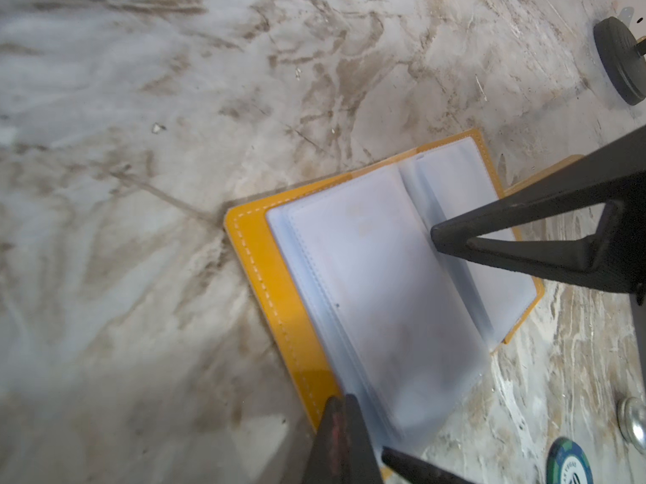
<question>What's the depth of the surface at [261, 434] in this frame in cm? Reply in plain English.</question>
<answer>The z-distance from the camera to the surface at [261, 434] is 8.9 cm.</answer>
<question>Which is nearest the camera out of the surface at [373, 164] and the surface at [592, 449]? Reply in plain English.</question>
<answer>Looking at the surface at [373, 164] and the surface at [592, 449], what sits nearer the lens is the surface at [373, 164].</answer>
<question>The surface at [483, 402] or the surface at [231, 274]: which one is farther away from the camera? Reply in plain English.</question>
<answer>Between the surface at [483, 402] and the surface at [231, 274], the object deeper in the scene is the surface at [483, 402].</answer>
